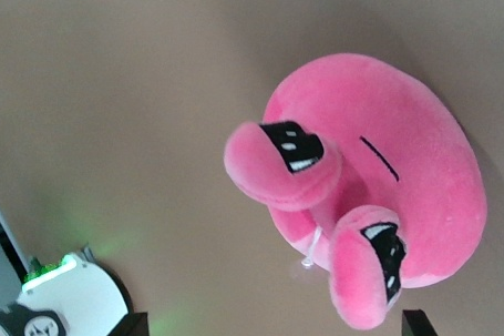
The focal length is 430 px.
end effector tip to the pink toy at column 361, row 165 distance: 11.2 cm
